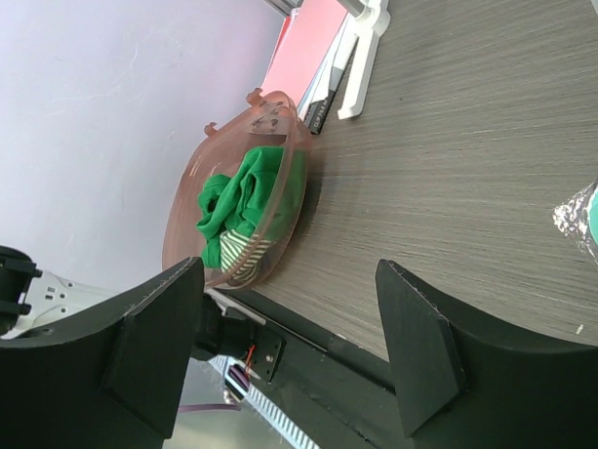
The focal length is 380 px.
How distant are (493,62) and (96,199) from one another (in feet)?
2.45

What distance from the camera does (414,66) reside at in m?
0.56

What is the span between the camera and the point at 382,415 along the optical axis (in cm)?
41.8

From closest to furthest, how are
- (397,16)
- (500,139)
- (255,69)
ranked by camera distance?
(500,139), (397,16), (255,69)

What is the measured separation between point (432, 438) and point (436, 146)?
438 mm

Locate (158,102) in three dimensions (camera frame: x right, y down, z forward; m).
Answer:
(-0.310, -0.270, 0.837)

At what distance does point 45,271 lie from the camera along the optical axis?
1.526 feet

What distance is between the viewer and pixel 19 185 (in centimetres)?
70.8

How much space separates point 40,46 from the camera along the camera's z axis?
2.310 feet

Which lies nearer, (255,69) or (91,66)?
(91,66)

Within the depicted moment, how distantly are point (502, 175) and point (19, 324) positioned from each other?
0.57 metres

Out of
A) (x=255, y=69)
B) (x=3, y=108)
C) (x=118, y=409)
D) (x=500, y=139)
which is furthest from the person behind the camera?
(x=255, y=69)

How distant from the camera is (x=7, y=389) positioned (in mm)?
52

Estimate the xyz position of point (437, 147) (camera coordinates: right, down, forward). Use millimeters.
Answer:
(173, -96, 478)

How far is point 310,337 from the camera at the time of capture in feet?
1.83

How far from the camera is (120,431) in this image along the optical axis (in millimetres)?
82

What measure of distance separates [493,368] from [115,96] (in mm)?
883

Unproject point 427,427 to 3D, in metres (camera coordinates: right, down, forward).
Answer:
(0.033, 0.051, 0.096)

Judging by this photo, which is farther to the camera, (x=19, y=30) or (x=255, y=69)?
(x=255, y=69)

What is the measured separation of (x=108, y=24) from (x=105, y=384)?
888 millimetres

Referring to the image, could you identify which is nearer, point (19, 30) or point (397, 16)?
point (397, 16)

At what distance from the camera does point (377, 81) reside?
0.61 meters

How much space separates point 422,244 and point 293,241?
0.840 ft
